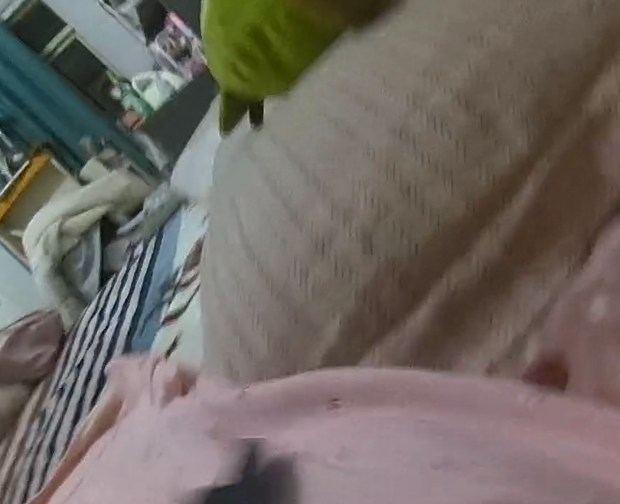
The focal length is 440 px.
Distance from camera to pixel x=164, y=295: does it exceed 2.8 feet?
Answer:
No.
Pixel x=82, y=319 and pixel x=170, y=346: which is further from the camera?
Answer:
pixel x=82, y=319
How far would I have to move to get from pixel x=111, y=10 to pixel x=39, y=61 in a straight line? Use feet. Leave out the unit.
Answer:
2
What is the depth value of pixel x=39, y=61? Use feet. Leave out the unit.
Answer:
8
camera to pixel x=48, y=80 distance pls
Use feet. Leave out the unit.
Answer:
8
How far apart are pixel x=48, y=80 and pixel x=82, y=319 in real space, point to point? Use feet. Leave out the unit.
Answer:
7
